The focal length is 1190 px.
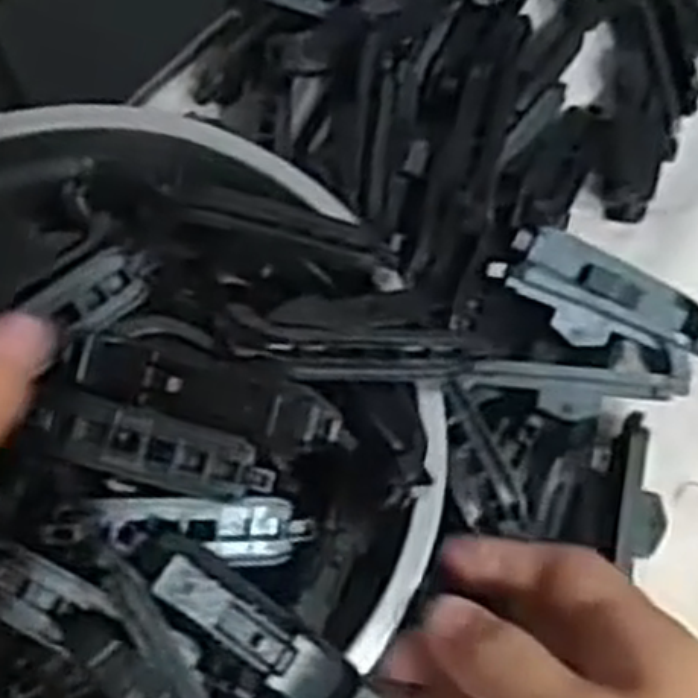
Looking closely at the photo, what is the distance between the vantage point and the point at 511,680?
29.7 centimetres

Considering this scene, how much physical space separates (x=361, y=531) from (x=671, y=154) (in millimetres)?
191

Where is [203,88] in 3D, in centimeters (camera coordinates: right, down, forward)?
(-5.6, -9.9, 44.6)

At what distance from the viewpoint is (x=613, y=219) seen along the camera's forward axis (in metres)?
0.442

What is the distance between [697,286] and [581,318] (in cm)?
5.7

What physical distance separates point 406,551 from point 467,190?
5.04 inches

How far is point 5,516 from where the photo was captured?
32.6cm

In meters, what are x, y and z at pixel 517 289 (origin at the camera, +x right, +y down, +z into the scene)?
(0.054, -0.020, 0.392)

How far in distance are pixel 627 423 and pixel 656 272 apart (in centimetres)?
5.9

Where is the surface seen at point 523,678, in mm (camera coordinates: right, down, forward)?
(41, 79, 296)

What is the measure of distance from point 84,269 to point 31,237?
2.21 inches

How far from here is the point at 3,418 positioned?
276 mm

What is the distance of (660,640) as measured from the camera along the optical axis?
304 mm

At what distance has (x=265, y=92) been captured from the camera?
43.6cm

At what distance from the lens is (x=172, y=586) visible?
11.79 inches

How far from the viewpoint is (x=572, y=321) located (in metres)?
0.397

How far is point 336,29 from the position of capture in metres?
0.440
